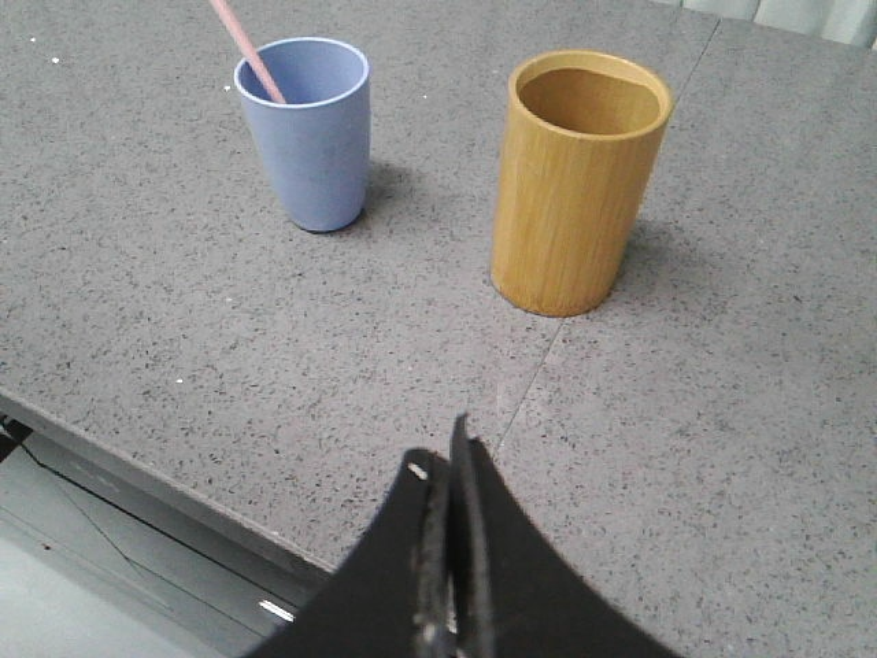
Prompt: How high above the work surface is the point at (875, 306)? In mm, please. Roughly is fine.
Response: 0 mm

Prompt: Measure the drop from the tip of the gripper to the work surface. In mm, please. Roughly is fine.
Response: 206 mm

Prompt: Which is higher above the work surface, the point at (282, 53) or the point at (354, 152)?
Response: the point at (282, 53)

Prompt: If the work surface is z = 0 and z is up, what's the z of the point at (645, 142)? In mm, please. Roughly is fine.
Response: 125 mm

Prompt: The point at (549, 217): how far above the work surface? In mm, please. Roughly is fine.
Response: 79 mm

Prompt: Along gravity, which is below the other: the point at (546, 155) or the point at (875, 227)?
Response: the point at (875, 227)

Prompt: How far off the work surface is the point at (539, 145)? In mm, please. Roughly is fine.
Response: 120 mm

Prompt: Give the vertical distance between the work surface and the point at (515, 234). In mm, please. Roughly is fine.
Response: 57 mm

